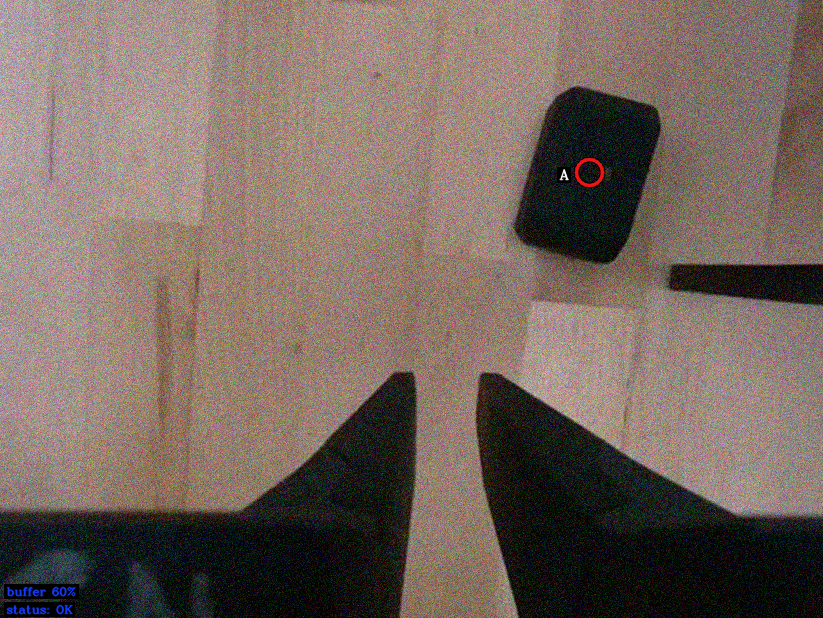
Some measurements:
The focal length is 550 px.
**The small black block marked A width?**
~0.043 m

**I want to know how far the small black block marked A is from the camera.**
~0.207 m

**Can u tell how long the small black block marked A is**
~0.063 m

